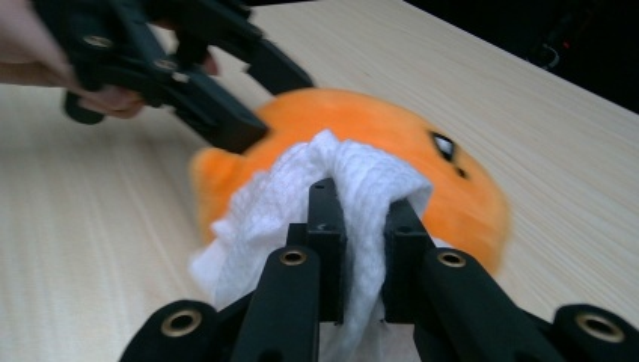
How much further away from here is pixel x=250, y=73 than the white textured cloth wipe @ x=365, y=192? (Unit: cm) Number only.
11.1
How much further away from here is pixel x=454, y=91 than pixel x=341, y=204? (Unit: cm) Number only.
28.3
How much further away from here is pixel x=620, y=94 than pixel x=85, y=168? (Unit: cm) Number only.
113.5
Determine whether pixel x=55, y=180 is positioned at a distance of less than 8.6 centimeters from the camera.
No.
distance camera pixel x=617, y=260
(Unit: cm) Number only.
22.5
